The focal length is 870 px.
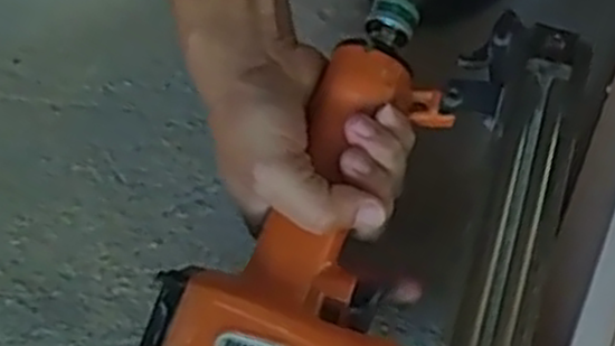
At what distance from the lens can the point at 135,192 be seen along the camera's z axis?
52.2cm

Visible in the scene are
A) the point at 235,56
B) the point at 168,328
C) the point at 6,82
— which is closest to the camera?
the point at 168,328

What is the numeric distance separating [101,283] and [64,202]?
63 millimetres

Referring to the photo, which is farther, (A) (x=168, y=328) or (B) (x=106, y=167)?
(B) (x=106, y=167)

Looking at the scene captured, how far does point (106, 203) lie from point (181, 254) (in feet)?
0.20

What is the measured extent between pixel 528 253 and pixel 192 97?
252 mm

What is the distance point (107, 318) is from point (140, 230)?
0.181 feet

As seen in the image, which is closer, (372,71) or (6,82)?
(372,71)

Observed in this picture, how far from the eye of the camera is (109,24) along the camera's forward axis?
1.959ft

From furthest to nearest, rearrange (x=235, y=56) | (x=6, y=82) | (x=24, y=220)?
(x=6, y=82)
(x=24, y=220)
(x=235, y=56)

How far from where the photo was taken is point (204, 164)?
52.8 cm

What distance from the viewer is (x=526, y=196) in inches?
16.09

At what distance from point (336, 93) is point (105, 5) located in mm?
246

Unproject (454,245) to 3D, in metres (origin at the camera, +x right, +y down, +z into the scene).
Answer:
(0.082, 0.040, 0.474)

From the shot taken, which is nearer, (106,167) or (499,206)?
(499,206)

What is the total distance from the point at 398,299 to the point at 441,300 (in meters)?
0.07

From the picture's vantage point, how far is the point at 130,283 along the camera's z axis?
48.7 centimetres

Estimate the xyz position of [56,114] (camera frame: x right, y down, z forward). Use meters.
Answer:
(-0.154, -0.035, 0.556)

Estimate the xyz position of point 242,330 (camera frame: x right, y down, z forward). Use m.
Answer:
(-0.028, 0.067, 0.370)

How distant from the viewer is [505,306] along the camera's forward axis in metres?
0.39

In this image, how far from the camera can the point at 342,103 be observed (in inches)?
16.65

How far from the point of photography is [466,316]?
15.22 inches

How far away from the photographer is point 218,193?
1.689ft
